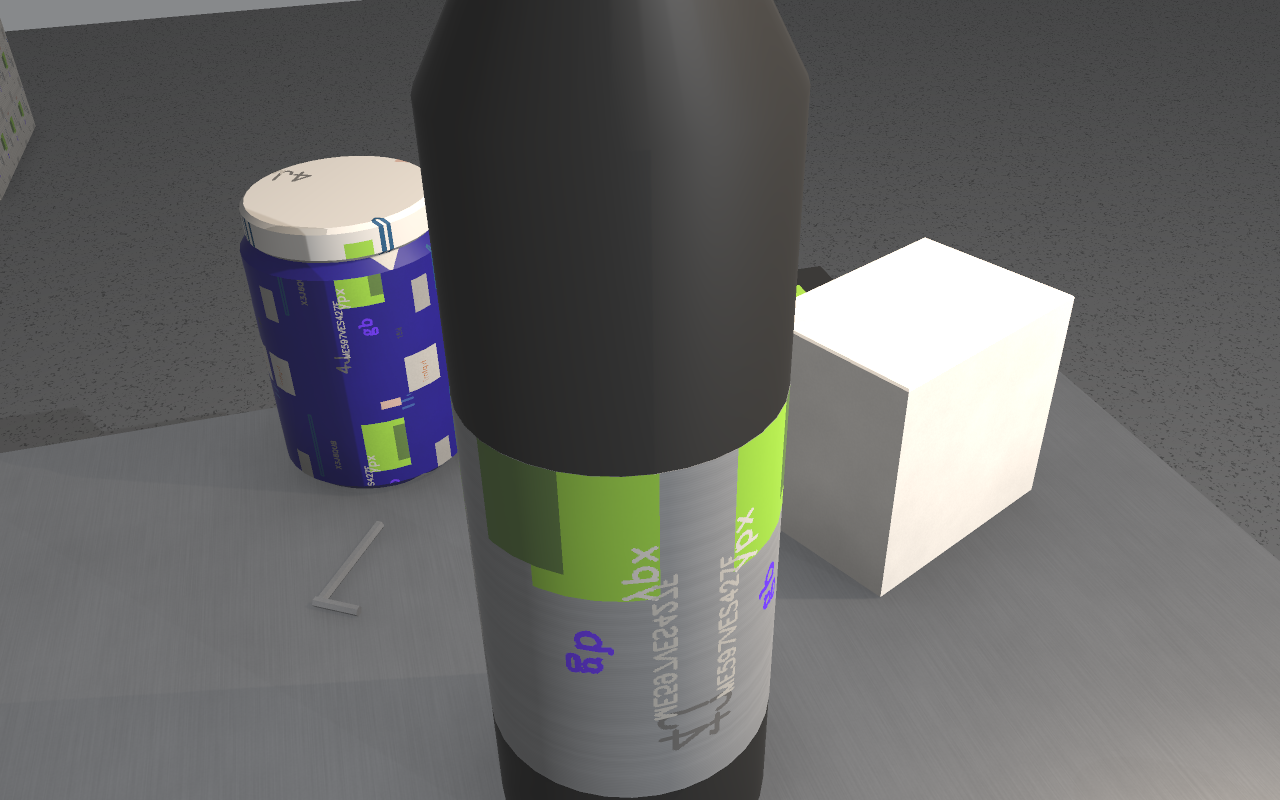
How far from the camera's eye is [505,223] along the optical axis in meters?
0.225

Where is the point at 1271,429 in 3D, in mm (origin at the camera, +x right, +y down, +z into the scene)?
(1082, 51, 1907)

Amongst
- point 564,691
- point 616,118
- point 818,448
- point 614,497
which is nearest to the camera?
point 616,118

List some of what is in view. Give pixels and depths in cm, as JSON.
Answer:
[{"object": "hex key", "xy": [342, 573], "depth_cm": 45.2}]

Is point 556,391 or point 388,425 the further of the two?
point 388,425

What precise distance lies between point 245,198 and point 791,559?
0.885 feet

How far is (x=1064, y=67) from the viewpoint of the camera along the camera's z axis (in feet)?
11.779

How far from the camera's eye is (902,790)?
365mm

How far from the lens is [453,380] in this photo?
270 mm

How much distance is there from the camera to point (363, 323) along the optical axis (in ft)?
1.482

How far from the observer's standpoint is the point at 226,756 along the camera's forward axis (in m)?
0.381

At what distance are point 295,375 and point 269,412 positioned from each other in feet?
0.320

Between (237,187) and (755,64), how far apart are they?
2.900 metres

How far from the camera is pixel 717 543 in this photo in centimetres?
27.4

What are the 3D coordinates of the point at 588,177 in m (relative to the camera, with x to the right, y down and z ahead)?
(-0.010, -0.043, 0.214)

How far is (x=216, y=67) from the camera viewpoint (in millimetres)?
3747

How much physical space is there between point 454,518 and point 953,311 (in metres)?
0.226

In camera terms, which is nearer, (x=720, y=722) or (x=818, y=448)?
(x=720, y=722)
